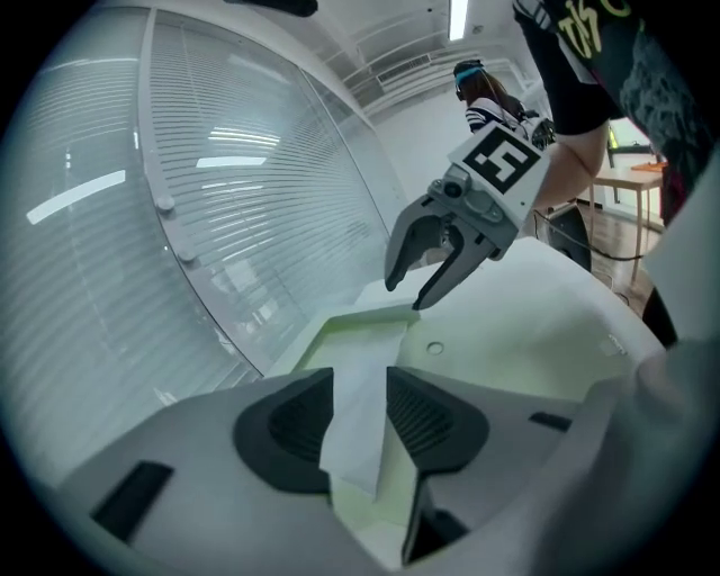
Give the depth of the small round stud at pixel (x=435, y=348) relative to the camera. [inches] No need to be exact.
Around 9 inches.
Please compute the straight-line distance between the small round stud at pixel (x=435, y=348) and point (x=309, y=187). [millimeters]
Close to 597 millimeters.
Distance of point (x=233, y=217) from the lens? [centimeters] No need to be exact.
The depth is 28 centimeters.
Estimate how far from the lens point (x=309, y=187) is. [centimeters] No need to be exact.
I'd say 52 centimeters.
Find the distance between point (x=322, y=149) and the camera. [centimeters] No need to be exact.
I'd say 65 centimeters.
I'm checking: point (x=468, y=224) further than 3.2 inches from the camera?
Yes.
